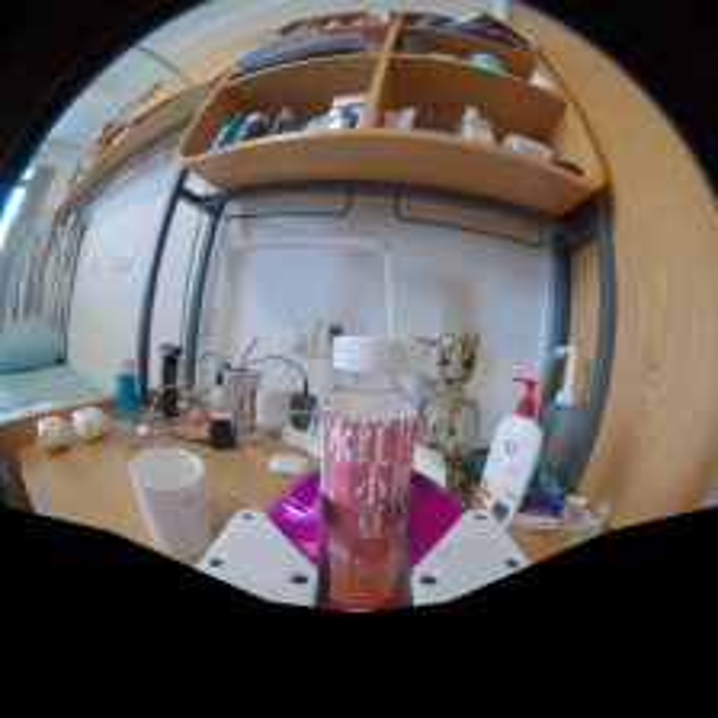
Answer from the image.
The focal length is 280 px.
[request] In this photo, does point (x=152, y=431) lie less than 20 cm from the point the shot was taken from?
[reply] no
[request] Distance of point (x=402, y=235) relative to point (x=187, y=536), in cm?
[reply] 60.7 cm
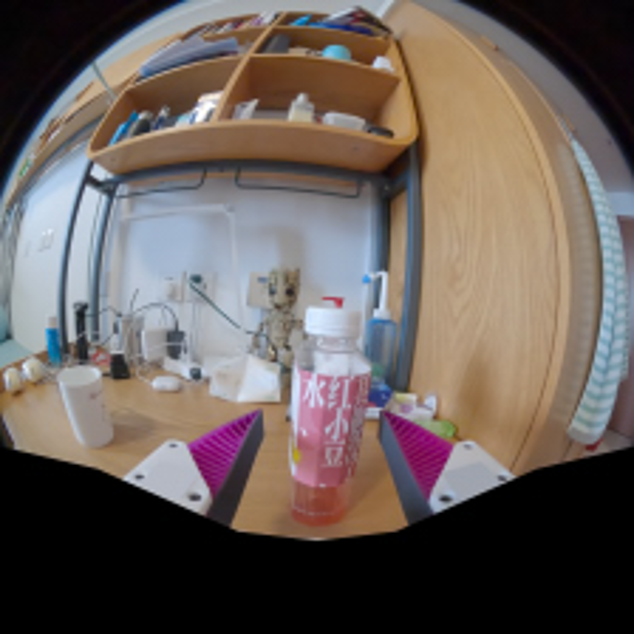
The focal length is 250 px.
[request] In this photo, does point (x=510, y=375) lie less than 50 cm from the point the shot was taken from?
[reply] yes
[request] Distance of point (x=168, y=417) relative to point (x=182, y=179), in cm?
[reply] 58.3 cm
